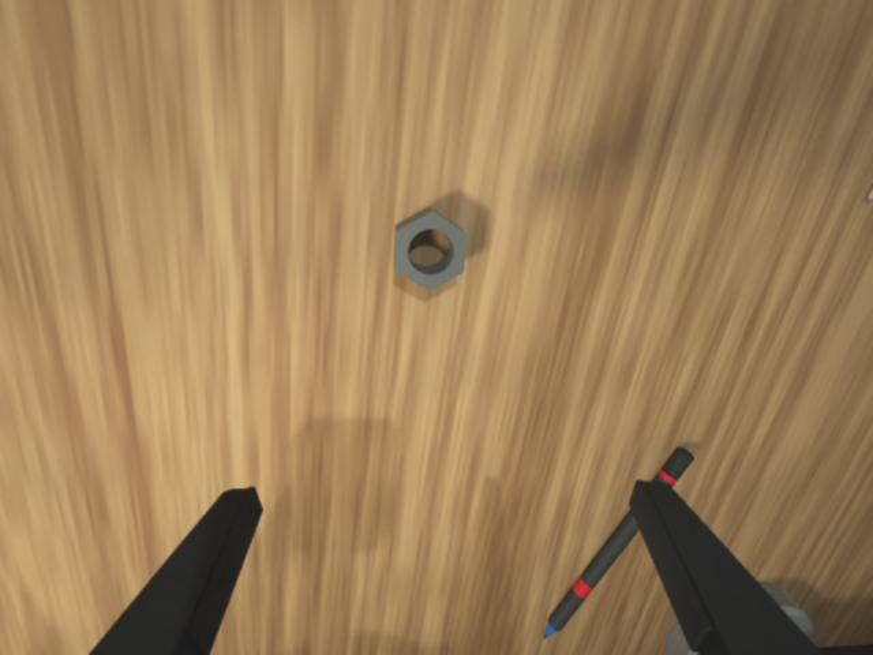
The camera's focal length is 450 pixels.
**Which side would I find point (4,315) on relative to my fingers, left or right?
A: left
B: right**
A

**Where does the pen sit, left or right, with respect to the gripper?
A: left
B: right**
B

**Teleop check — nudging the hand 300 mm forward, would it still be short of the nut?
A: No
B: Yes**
A

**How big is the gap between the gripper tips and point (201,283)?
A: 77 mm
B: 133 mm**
B

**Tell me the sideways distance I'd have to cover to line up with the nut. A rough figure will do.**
2 mm right

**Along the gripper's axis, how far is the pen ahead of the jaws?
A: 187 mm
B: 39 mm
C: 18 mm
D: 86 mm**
D

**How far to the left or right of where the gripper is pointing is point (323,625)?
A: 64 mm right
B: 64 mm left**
B

